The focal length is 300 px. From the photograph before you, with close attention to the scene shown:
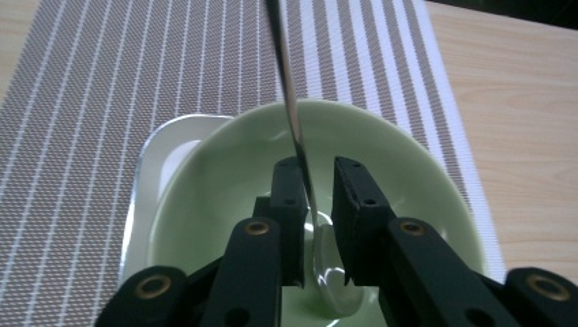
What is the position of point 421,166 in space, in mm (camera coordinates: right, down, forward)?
(58, 1, 128)

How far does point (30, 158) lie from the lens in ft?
0.500

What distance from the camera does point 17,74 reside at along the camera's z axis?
0.167m

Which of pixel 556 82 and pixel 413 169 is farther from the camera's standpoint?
pixel 556 82

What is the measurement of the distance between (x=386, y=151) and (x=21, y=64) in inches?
8.21

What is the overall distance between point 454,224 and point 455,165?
0.364ft

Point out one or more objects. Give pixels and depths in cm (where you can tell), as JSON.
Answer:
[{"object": "slim steel spoon", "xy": [295, 128]}, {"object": "pale green ceramic bowl", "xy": [408, 177], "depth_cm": 13.3}]

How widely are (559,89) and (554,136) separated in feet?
0.206

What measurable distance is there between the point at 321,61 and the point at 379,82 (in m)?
0.049

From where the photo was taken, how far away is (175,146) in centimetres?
16.9

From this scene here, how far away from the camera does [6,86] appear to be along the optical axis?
0.535 feet

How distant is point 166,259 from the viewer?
95mm

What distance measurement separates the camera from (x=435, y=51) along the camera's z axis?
0.260m

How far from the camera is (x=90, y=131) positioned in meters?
0.165

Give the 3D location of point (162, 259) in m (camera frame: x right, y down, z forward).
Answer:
(-0.040, 0.030, 0.092)

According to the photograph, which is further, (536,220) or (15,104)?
(536,220)

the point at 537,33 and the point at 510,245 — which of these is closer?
the point at 510,245

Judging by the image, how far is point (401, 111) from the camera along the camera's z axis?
0.224m
